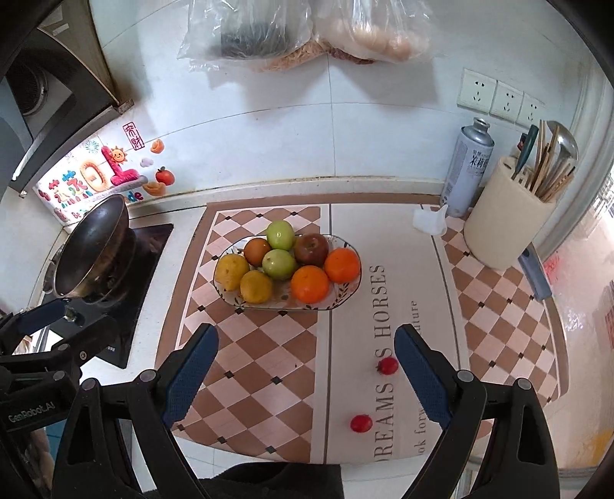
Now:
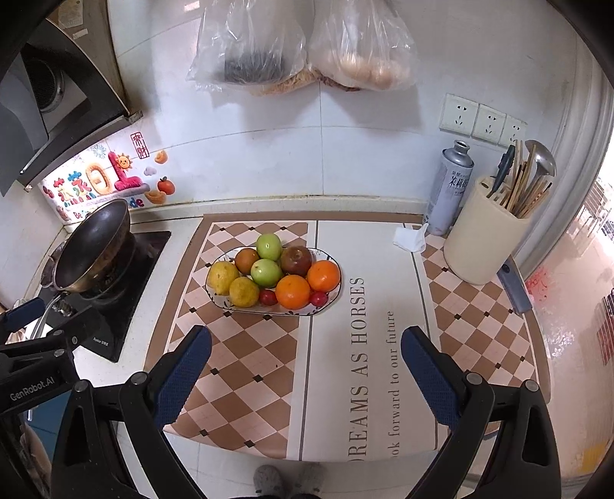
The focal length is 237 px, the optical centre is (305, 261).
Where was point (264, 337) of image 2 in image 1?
[280, 334]
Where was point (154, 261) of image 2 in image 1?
[157, 257]
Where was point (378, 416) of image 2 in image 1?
[404, 414]
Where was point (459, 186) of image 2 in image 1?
[480, 166]
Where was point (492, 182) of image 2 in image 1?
[513, 162]
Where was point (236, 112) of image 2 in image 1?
[236, 92]
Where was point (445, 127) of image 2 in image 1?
[463, 104]
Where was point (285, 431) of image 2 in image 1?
[308, 435]
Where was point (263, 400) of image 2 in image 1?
[283, 403]
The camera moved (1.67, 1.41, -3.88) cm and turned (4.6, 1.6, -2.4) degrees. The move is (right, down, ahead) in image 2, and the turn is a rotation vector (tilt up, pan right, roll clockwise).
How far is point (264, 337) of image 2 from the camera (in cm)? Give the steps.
In image 1: (280, 334)
Lens distortion: small
Corrected for the turn = (280, 334) rotated by (-4.6, -1.6, 2.4) degrees = (269, 354)
Disparity in y = 354 − 337 = 17 px
Pixels from centre = 354 − 261 = 93 px
Depth = (focal length × move down − pixels from centre × move ahead) ÷ disparity = (237 × 1.41 − 93 × (-3.88)) ÷ 17 = (334.17 − (-360.84)) ÷ 17 = 695.01 ÷ 17 = 40.9 cm
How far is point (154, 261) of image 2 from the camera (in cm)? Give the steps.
In image 1: (157, 257)
Lens distortion: too large to triangulate
Depth ≈ 54.2 cm
